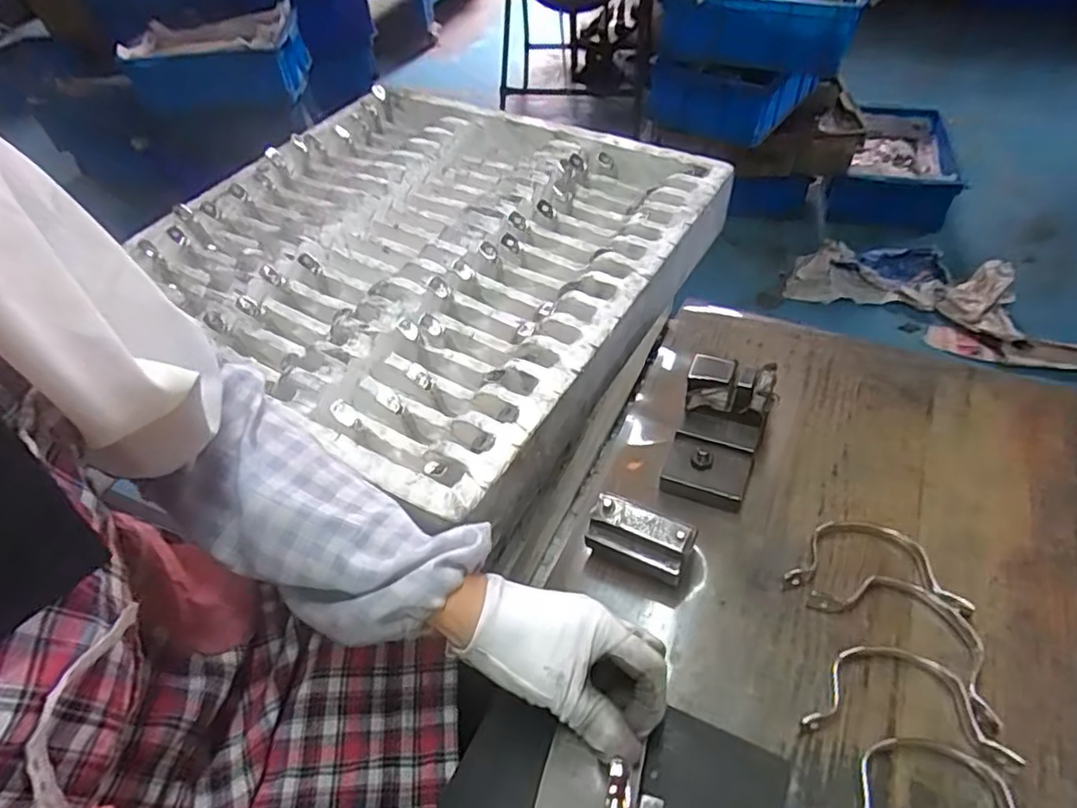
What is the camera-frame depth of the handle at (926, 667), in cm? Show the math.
Opposite edges: (800, 720), (1025, 760)
Actual size across the line of sight ≈ 14.3 cm
Size in pixels = √((1025 - 800)² + (760 - 720)²) = 229 px
Focal length ≈ 630 px
Depth = focal length × actual size / size in pixels = 630 × 14.3 / 229 = 39.3 cm
